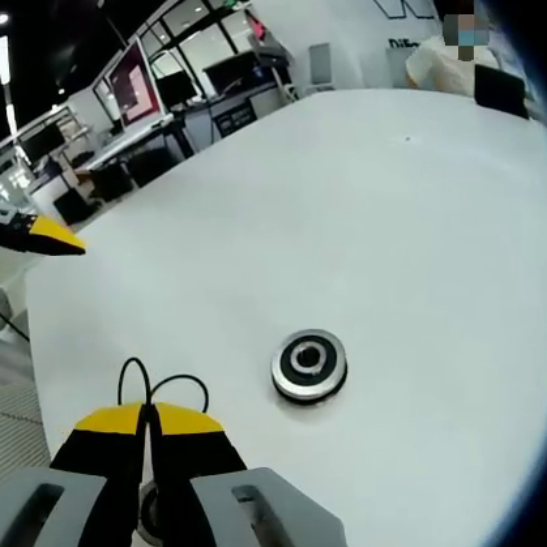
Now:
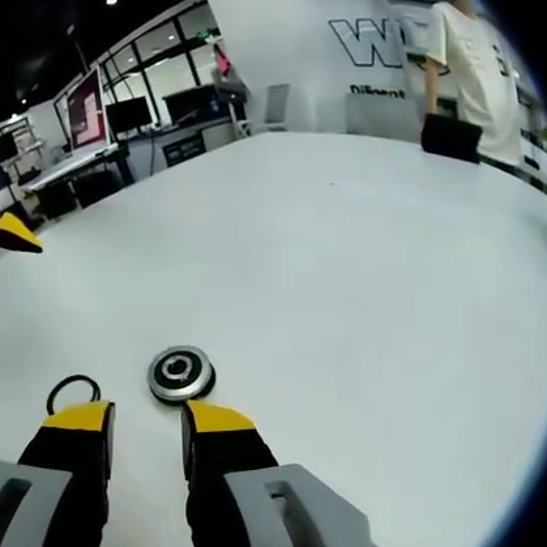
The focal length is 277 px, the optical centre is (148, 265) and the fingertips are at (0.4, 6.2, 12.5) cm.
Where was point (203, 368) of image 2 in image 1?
[337, 360]
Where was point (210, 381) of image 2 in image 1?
[343, 377]
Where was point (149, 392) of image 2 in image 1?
[272, 387]
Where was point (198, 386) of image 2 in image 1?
[332, 383]
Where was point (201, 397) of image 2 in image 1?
[331, 395]
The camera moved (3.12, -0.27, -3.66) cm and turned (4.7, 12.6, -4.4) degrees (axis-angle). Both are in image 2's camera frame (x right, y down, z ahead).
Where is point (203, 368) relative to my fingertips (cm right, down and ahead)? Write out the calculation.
Match in image 1: (337, 360)
Lens distortion: too large to triangulate
Depth by eye ~ 16.2 cm
Right of the camera ~ 3.4 cm
Down from the camera ~ 6.4 cm
From the fingertips = (right, down, depth) - fingertips = (3.4, 6.4, 16.2) - (0.4, 6.2, 12.5) = (3.0, 0.2, 3.7) cm
Is that point where the fingertips would close? no
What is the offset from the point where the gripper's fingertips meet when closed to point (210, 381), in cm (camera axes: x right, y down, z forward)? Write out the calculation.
Match in image 1: (343, 377)
Lens distortion: too large to triangulate
Depth by eye ~ 16.2 cm
Right of the camera ~ 4.0 cm
Down from the camera ~ 7.4 cm
From the fingertips = (right, down, depth) - fingertips = (4.0, 7.4, 16.2) - (0.4, 6.2, 12.5) = (3.6, 1.2, 3.7) cm
Is that point where the fingertips would close? no
